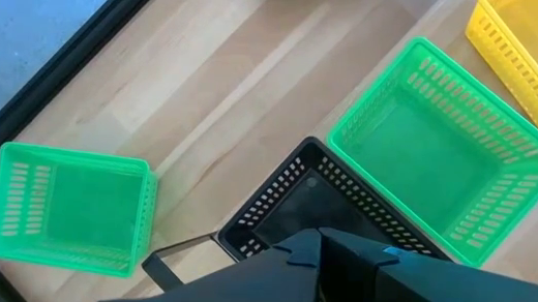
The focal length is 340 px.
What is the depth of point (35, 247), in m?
0.336
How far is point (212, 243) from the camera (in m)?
0.374
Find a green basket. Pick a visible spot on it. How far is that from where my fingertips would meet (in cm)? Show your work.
Where the fingertips would meet: pixel (314, 247), depth ≈ 11.0 cm
Green basket: pixel (75, 197), depth ≈ 36.7 cm
Ahead = object depth - fingertip depth = 36.7 - 11.0 = 25.7 cm
Right of the fingertips ≈ -24.0 cm
Down from the fingertips ≈ -1.0 cm
Straight-line distance = sqrt(ahead^2 + right^2 + down^2) = sqrt(25.7^2 + (-24.0)^2 + (-1.0)^2) = 35.2 cm
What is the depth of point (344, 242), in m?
0.079
